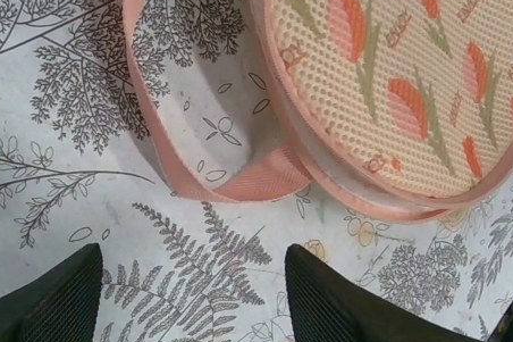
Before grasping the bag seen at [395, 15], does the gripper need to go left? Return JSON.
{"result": false}
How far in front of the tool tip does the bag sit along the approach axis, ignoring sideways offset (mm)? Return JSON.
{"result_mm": 105}
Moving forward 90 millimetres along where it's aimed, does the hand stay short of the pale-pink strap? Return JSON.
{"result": false}
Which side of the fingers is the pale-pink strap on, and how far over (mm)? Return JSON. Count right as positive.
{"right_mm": 32}
